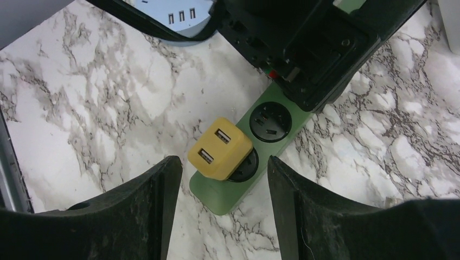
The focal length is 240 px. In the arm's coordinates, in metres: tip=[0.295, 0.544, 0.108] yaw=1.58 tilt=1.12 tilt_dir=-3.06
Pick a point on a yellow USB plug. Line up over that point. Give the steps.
Yellow USB plug: at (219, 155)
Spot straight below the gripper: (229, 165)
Offset right in the picture ≈ -0.006 m
Offset up in the picture ≈ 0.006 m
Picture right, in the arm's axes = (cos(yaw), sin(yaw)) = (cos(1.58), sin(1.58)) = (-0.009, 1.000)
Picture up, in the arm's axes = (-sin(yaw), cos(yaw)) = (-1.000, -0.009)
Move = offset right × picture right + offset up × picture up = -0.006 × (-0.009, 1.000) + 0.006 × (-1.000, -0.009) = (-0.006, -0.006) m
Target = tip + move = (0.295, 0.544) + (-0.006, -0.006) = (0.289, 0.538) m
Length of the move = √((-0.006)² + (-0.006)²) = 0.008 m
Already lined up (within 0.02 m)? 0.008 < 0.02, so yes
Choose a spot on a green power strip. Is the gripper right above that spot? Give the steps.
Green power strip: at (271, 127)
Spot straight below the gripper: (229, 165)
Offset right in the picture ≈ 0.031 m
Offset up in the picture ≈ 0.036 m
Picture right, in the arm's axes = (cos(yaw), sin(yaw)) = (cos(1.58), sin(1.58)) = (-0.009, 1.000)
Picture up, in the arm's axes = (-sin(yaw), cos(yaw)) = (-1.000, -0.009)
Move = offset right × picture right + offset up × picture up = 0.031 × (-0.009, 1.000) + 0.036 × (-1.000, -0.009) = (-0.036, 0.031) m
Target = tip + move = (0.295, 0.544) + (-0.036, 0.031) = (0.259, 0.575) m
Length of the move = √((-0.036)² + 0.031²) = 0.048 m
Lined up (within 0.02 m)? 0.048 ≥ 0.02, so no
